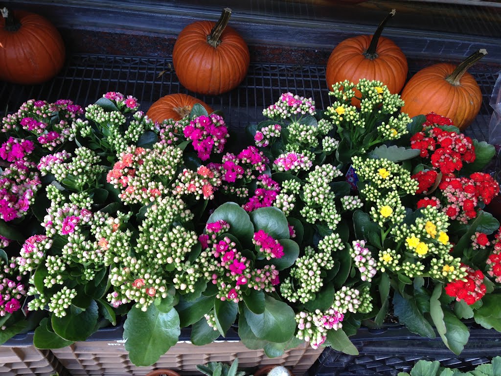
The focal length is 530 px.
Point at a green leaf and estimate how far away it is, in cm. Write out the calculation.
Position in the image: (150, 334)
Edges: (130, 359), (172, 308)
Size in pixels = sqrt((172 - 130)**2 + (359 - 308)**2) = 66 px
True size ~ 7.4 cm
Distance from the camera = focal length * true size / size in pixels = 530 * 7.4 / 66 = 59.4 cm
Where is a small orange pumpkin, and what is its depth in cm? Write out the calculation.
Position in the image: (369, 61)
Edges: (328, 66), (405, 58)
Size in pixels = sqrt((405 - 328)**2 + (66 - 58)**2) = 77 px
True size ~ 14.4 cm
Distance from the camera = focal length * true size / size in pixels = 530 * 14.4 / 77 = 99.1 cm
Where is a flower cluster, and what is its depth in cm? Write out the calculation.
Position in the image: (144, 172)
Edges: (115, 187), (181, 152)
Size in pixels = sqrt((181 - 115)**2 + (187 - 152)**2) = 75 px
True size ~ 8.7 cm
Distance from the camera = focal length * true size / size in pixels = 530 * 8.7 / 75 = 61.5 cm
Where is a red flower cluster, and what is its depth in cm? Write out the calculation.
Position in the image: (443, 145)
Edges: (422, 130), (471, 162)
Size in pixels = sqrt((471 - 422)**2 + (162 - 130)**2) = 59 px
True size ~ 7.5 cm
Distance from the camera = focal length * true size / size in pixels = 530 * 7.5 / 59 = 67.4 cm
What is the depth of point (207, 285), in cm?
59.1
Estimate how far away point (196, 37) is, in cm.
94.5
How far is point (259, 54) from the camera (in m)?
1.052
